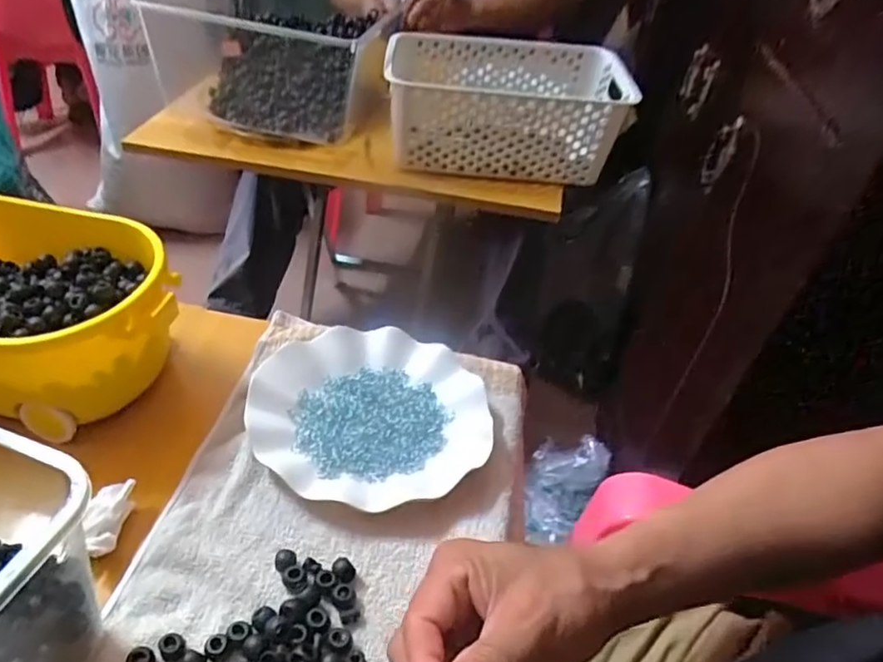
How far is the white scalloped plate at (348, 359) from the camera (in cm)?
48.5
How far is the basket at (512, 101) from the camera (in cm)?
83.4
